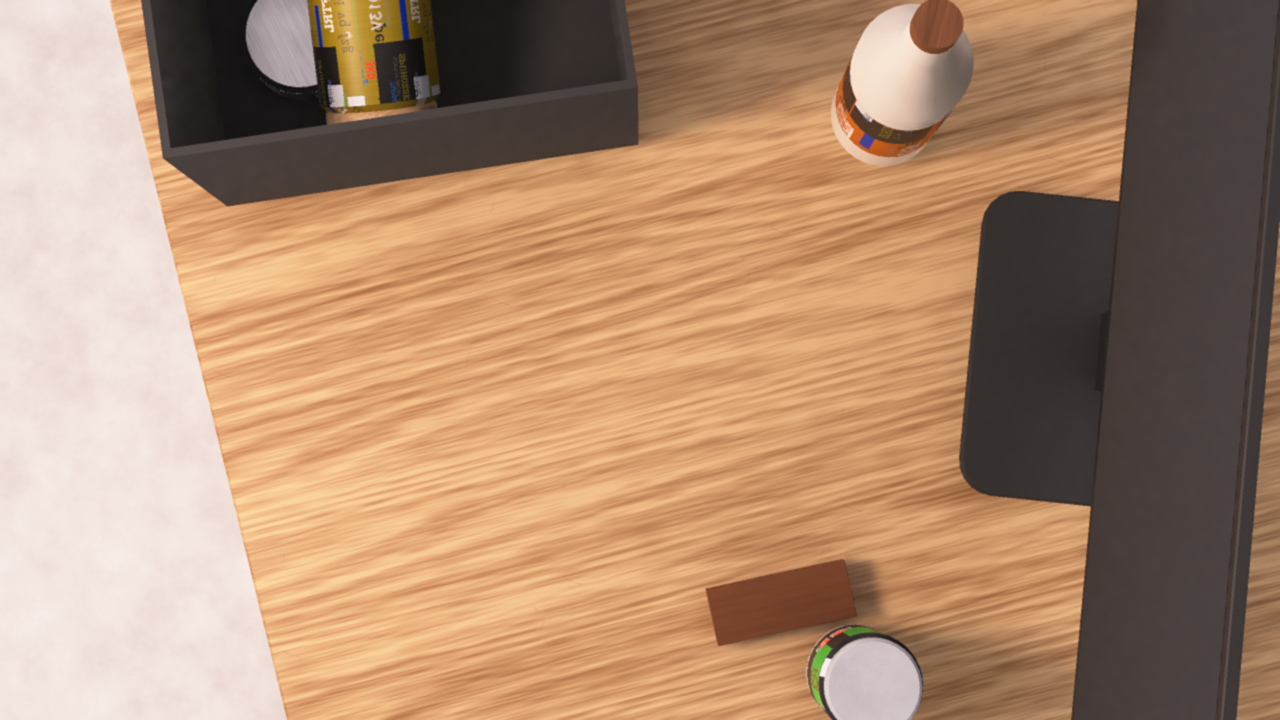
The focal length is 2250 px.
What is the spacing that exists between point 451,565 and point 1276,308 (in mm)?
620

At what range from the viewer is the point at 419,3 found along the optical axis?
1.529m

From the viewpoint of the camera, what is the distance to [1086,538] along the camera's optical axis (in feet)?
5.269

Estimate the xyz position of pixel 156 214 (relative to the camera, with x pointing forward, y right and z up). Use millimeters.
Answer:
(2434, -523, 157)

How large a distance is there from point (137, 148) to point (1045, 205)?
1.181 m

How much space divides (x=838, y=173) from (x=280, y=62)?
40.6 centimetres

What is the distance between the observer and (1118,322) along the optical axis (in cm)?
149.5

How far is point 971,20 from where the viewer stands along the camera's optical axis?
1632mm

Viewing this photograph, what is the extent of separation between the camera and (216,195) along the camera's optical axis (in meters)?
1.568

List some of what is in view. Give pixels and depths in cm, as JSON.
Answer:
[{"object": "jar", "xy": [373, 57], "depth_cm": 151.5}, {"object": "block", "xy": [781, 602], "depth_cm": 158.0}]

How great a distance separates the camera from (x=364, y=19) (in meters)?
1.510

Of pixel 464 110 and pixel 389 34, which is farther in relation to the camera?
pixel 389 34

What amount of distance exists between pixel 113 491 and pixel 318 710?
0.889 m

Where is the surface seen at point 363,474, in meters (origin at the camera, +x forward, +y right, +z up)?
(1.609, -0.198, -0.082)

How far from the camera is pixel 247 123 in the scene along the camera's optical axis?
162.4 cm

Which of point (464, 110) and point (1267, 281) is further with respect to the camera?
point (464, 110)

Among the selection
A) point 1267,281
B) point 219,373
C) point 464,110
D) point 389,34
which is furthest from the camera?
point 219,373

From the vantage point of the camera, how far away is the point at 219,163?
1449 mm
